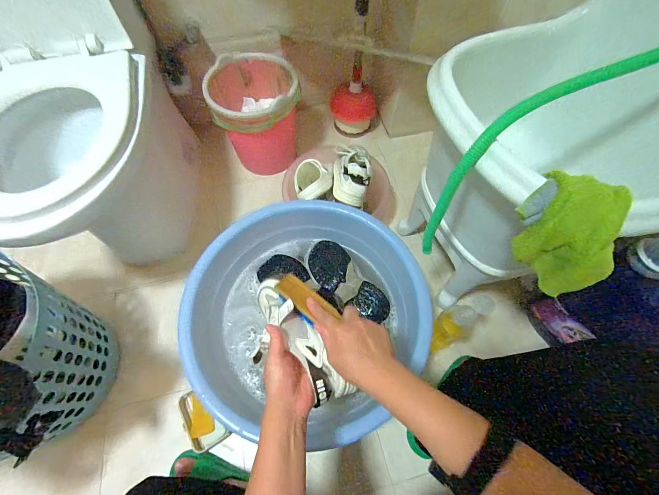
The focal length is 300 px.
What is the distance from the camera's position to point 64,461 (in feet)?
2.03

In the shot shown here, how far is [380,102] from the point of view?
104.7cm

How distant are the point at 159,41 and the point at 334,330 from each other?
89.1 centimetres

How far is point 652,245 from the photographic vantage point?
47.5 cm

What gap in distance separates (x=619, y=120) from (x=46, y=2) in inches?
43.83

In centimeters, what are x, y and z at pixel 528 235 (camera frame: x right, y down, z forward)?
(25.7, -1.5, 38.2)

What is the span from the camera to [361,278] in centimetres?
73.2

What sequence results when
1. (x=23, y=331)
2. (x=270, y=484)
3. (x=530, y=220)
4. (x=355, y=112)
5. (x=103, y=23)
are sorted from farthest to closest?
(x=355, y=112), (x=103, y=23), (x=23, y=331), (x=530, y=220), (x=270, y=484)

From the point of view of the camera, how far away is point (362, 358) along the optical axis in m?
0.38

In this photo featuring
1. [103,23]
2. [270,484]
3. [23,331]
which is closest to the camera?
[270,484]

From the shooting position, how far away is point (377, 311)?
2.300 feet

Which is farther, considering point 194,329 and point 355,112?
point 355,112

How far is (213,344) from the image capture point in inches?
25.00

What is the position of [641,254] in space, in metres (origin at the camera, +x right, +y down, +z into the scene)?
(0.515, 0.011, 0.488)

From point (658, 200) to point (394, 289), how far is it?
48.0 centimetres

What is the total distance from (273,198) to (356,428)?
0.64 m

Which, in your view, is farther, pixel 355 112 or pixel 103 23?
pixel 355 112

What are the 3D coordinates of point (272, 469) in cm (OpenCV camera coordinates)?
(-6.4, 25.0, 33.2)

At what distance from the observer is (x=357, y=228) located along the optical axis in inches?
28.11

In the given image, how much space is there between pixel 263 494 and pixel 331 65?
1.08 meters

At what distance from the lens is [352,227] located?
0.72 meters

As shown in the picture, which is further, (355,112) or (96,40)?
(355,112)

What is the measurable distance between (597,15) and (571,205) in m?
0.39
